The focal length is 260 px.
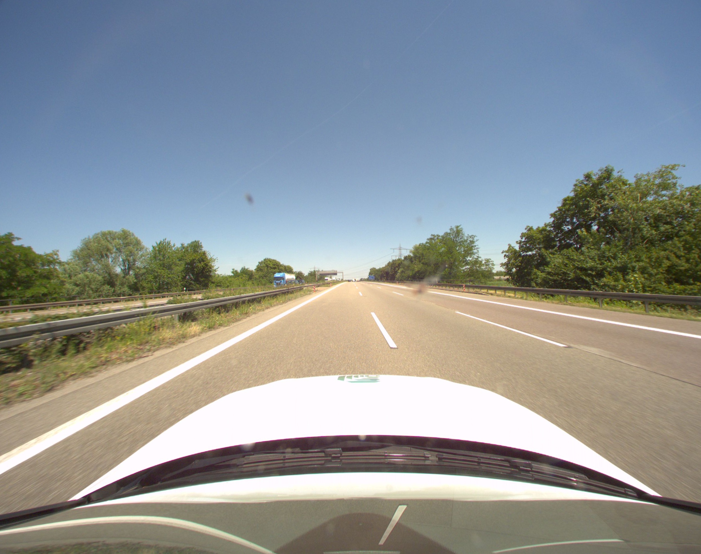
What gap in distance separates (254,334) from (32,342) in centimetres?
399

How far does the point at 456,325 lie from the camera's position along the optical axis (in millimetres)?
8339

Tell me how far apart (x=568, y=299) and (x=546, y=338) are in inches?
449

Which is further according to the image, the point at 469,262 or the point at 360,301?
the point at 469,262

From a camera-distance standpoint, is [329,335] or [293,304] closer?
[329,335]

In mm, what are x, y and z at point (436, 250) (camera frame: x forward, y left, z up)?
(62553, -19444, 5898)

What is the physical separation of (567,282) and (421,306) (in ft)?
45.2

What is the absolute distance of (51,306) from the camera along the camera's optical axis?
2061cm

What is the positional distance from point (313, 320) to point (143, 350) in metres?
5.00

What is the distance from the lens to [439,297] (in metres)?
20.2

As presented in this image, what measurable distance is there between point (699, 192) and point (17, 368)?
1303 inches

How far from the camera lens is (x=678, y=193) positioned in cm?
1827

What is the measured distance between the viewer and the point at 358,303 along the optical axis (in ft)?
50.8

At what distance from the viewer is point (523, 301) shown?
51.4 feet

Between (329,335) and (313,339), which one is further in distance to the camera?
(329,335)

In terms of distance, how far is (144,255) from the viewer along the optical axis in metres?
43.1

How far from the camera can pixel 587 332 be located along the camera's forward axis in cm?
695

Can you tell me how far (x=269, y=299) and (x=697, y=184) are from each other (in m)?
31.3

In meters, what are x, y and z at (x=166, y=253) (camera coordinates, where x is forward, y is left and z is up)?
(45.73, 33.01, 3.82)

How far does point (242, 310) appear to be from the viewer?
11507 millimetres

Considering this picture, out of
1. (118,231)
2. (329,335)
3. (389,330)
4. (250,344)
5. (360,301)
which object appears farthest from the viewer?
(118,231)

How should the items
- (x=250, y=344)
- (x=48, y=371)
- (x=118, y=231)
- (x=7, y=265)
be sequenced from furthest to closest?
1. (x=118, y=231)
2. (x=7, y=265)
3. (x=250, y=344)
4. (x=48, y=371)

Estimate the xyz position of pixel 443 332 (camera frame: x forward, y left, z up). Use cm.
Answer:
(725, -244, -155)
